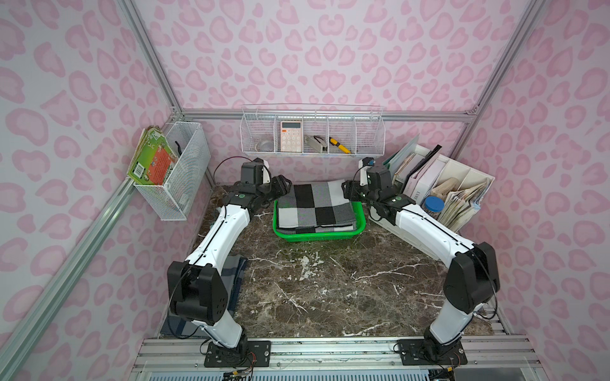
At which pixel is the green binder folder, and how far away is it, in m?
(393, 163), 0.860 m
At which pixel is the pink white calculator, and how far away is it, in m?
(288, 143), 0.970 m
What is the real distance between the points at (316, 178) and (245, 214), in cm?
72.1
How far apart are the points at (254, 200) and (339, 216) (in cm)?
43.8
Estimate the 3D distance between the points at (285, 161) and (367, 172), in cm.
60.0
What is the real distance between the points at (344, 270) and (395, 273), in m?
0.194
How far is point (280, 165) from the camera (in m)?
1.195
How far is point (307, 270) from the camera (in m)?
0.933
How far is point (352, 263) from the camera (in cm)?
95.0
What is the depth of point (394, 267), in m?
0.938
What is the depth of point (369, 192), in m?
0.736
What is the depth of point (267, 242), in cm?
101.5
